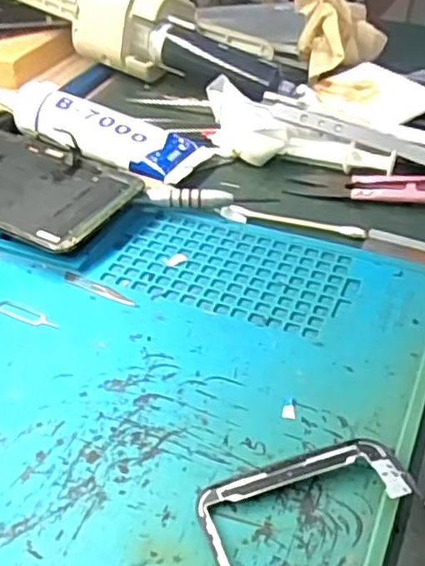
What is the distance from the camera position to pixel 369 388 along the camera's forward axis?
0.815 feet

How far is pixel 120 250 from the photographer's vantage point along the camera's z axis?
318 mm

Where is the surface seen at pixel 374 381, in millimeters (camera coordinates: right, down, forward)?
(63, 39, 251)

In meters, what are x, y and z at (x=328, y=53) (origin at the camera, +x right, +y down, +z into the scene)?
(0.076, -0.146, 0.463)

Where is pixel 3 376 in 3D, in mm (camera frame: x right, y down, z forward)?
(-81, 37, 249)

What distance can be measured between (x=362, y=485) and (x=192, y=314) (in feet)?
0.350

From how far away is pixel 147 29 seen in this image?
45.5cm

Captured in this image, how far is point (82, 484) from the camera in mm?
209

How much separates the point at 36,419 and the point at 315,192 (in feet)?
0.671

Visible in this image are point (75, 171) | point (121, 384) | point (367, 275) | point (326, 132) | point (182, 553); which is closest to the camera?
point (182, 553)

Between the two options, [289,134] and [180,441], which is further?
[289,134]

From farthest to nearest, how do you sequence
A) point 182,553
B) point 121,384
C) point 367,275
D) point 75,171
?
point 75,171, point 367,275, point 121,384, point 182,553

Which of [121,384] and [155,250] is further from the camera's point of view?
[155,250]

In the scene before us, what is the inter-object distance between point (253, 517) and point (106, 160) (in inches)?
9.20

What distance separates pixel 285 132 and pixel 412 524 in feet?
0.795

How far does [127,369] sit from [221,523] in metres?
0.079

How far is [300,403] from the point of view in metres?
0.240

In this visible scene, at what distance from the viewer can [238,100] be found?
0.400m

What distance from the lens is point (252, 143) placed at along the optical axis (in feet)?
1.239

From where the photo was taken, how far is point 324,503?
8.05 inches

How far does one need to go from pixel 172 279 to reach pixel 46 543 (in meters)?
0.141

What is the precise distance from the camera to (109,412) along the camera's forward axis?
0.771 ft

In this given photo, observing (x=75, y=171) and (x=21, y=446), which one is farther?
(x=75, y=171)
